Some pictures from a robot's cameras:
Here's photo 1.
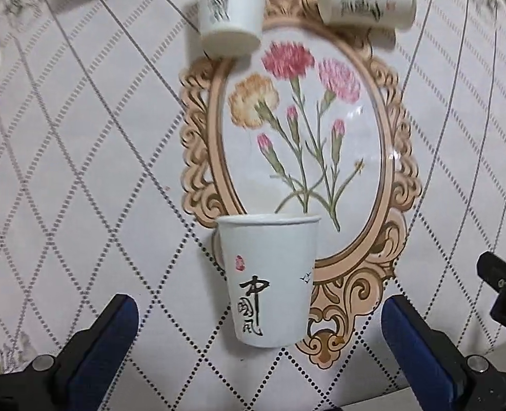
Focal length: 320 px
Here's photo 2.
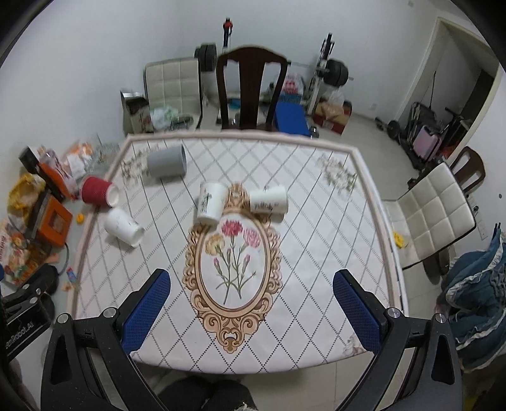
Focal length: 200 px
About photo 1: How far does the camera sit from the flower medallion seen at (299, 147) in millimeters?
270
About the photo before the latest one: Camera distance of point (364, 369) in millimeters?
248
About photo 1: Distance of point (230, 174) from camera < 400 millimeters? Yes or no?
Yes.
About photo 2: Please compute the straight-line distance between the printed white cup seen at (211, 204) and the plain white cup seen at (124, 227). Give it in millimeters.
216
